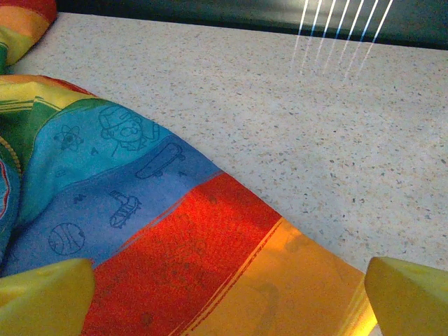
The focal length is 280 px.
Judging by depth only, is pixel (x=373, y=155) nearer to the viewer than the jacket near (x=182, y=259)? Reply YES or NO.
NO
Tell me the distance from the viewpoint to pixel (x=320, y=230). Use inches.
around 7.3 inches
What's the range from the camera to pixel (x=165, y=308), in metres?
around 0.141 metres
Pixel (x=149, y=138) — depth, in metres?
around 0.208 metres
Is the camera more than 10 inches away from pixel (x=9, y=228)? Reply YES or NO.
NO
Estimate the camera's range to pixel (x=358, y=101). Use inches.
around 11.4 inches
